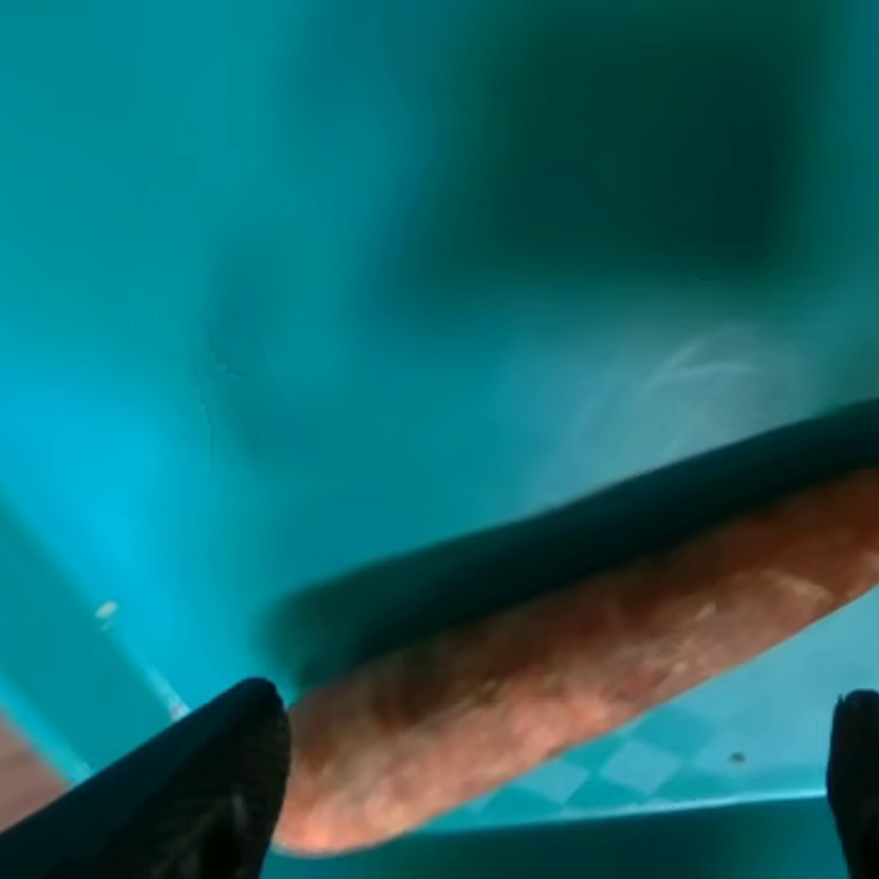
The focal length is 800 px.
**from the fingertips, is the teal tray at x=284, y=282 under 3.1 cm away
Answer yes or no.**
No.

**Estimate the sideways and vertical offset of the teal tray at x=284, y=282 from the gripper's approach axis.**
3.5 cm left, 4.6 cm up.

